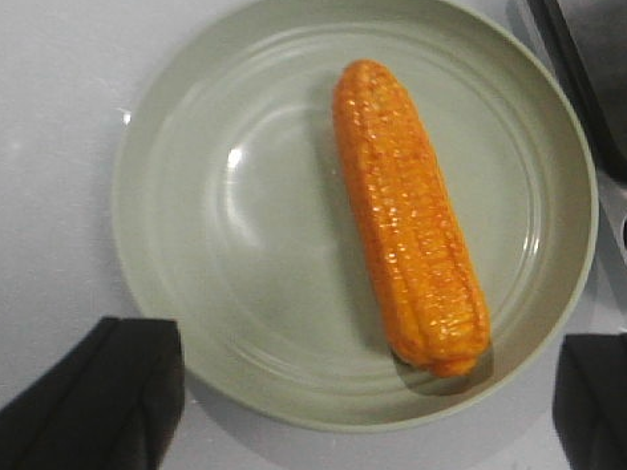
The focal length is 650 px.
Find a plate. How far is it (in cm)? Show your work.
Position in the image: (218, 195)
Endpoints: (214, 22), (497, 387)
Span in pixels = √((497 - 214)² + (387 - 22)²) = 462 px
Actual span ≈ 19.2 cm
Distance = focal length × actual span / span in pixels = 650 × 19.2 / 462 = 27.0 cm
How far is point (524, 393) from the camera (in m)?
0.28
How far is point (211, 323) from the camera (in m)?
0.26
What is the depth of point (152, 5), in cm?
31.7
